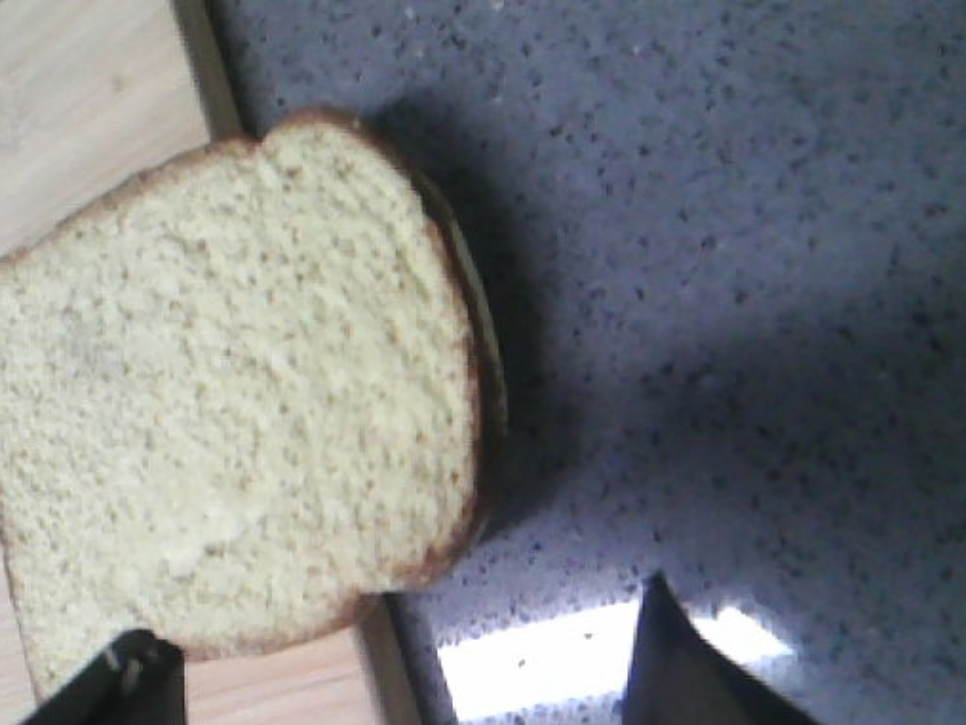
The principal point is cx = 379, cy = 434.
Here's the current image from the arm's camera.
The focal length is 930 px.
Input: Taking the camera as the origin, where is the bread? Express it as x, y, z in centimetres along x right, y down, z forward.
Output: (-3.3, -1.2, 20.5)
